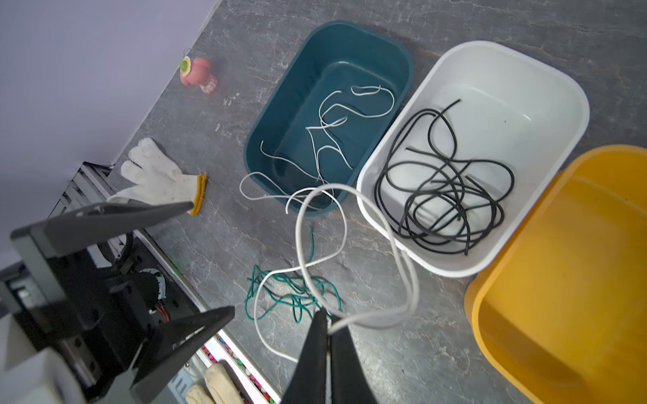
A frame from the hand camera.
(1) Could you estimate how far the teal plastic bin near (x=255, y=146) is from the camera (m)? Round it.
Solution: 0.34 m
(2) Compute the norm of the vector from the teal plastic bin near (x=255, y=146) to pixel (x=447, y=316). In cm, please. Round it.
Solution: 34 cm
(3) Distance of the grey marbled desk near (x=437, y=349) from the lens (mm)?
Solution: 289 mm
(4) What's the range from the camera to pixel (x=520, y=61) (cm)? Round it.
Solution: 26 cm
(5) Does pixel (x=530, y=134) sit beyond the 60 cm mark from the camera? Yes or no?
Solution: no
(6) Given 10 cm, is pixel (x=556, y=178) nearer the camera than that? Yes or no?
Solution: no
